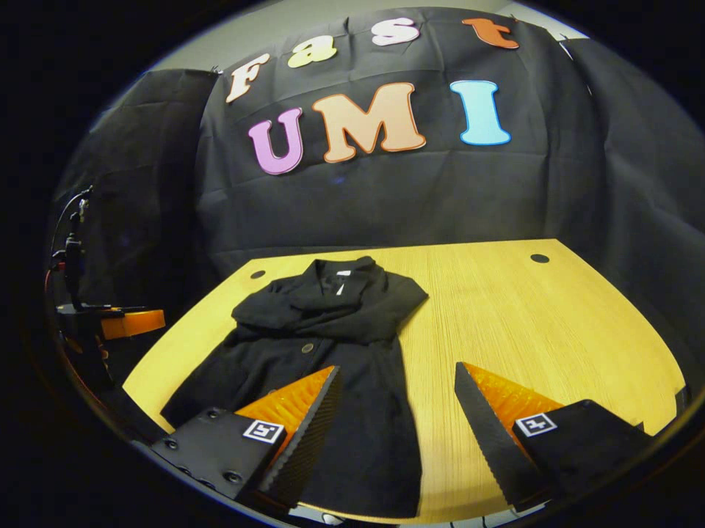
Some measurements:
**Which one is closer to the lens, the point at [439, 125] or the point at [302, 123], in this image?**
The point at [439, 125].

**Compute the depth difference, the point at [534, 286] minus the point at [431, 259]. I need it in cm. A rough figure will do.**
Approximately -23 centimetres.

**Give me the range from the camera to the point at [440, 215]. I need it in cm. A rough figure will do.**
Approximately 78 centimetres.

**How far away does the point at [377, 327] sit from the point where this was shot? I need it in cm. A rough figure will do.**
Approximately 37 centimetres.

